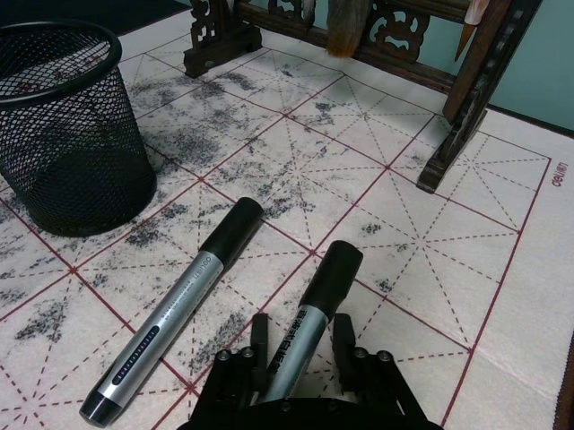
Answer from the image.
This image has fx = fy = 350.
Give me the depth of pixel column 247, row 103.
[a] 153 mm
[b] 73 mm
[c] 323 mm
c
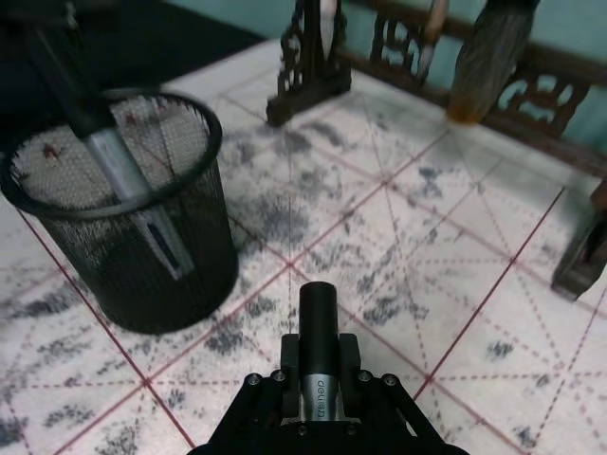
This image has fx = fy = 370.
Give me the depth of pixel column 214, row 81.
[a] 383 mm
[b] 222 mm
a
